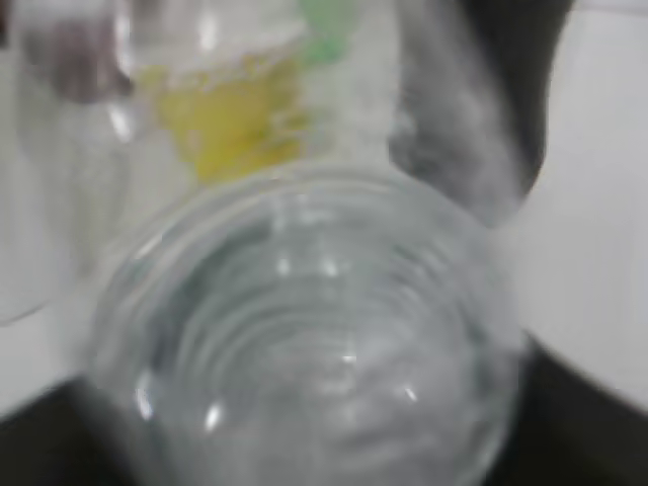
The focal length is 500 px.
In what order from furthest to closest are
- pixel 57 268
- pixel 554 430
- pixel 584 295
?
1. pixel 57 268
2. pixel 584 295
3. pixel 554 430

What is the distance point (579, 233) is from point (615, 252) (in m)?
0.013

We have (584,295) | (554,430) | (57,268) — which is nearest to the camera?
(554,430)

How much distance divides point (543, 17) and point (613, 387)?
104 mm

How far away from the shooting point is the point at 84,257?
0.201 m

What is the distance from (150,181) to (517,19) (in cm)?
16.6

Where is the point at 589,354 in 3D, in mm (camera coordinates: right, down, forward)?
(78, 39, 148)

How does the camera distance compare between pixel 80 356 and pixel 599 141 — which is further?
pixel 599 141

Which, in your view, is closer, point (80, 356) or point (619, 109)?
point (80, 356)

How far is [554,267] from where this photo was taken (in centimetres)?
17.0

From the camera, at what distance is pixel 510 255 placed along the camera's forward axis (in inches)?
6.96

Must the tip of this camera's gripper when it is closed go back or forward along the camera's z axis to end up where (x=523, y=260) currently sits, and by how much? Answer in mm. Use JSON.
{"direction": "forward", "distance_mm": 53}

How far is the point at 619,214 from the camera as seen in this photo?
183 millimetres

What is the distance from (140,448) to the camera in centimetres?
6.7

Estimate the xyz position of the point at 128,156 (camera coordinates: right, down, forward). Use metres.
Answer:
(-0.095, -0.033, 0.241)

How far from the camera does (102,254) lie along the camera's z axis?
0.202 metres

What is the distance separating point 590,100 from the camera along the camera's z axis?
23.3cm

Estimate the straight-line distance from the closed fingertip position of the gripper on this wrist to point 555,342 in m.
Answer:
0.078

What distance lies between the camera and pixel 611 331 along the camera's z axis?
15.3cm

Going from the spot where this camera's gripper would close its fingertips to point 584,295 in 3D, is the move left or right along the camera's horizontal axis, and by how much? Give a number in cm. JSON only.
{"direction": "right", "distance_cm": 8.5}

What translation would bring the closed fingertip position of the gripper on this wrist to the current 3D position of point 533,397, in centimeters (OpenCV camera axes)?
(3.2, 0.0, -4.6)

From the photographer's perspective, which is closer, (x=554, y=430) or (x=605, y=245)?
(x=554, y=430)

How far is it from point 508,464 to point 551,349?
3.83 inches

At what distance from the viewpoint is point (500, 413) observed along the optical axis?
2.82 inches

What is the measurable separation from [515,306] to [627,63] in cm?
16.5

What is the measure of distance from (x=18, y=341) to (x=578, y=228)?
8.01 inches

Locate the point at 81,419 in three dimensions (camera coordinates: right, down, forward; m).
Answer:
(-0.034, 0.027, 0.070)
